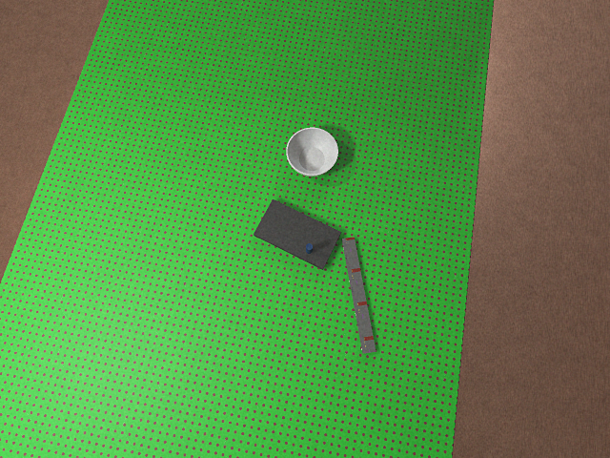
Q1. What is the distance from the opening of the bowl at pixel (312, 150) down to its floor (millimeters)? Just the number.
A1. 38

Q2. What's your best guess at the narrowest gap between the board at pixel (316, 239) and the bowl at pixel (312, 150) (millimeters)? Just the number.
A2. 70

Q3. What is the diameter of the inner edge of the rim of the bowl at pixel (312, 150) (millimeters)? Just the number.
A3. 100

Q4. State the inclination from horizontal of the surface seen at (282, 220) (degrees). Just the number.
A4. 0

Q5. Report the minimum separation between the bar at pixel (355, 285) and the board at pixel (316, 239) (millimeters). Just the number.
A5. 7

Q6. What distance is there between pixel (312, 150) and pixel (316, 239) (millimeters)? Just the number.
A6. 199

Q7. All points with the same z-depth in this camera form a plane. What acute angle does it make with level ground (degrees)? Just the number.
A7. 14

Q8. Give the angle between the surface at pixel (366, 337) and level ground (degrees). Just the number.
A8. 1

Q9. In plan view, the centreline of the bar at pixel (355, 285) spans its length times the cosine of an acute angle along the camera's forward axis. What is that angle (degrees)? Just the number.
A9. 8

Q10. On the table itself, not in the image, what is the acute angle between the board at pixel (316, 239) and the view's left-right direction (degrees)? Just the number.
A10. 27

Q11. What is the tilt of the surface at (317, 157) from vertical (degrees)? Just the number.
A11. 90

